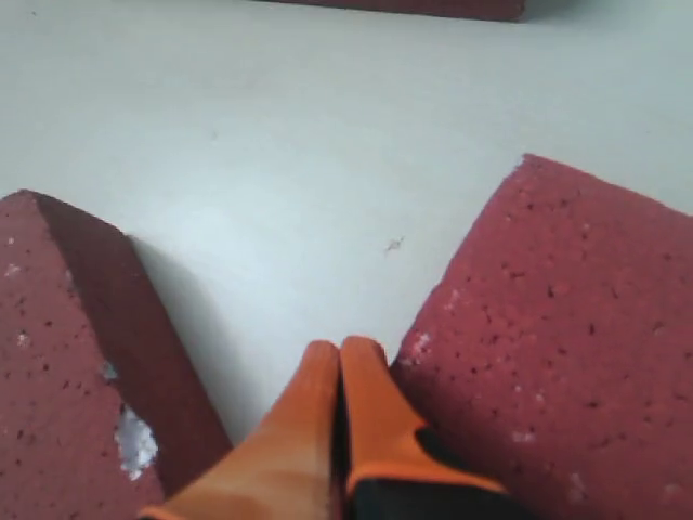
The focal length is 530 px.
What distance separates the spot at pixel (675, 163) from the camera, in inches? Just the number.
6.5

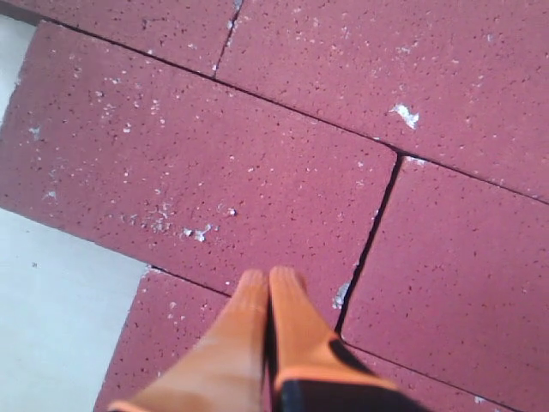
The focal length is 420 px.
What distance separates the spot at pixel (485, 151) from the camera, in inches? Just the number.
10.0

